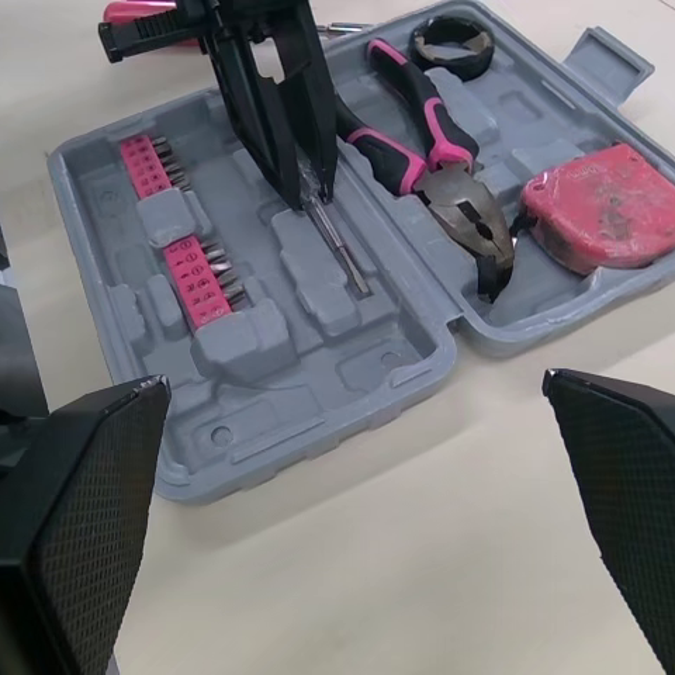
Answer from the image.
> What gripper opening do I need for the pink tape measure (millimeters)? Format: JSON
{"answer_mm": 59}
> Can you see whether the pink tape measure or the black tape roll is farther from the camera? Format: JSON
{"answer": "black tape roll"}
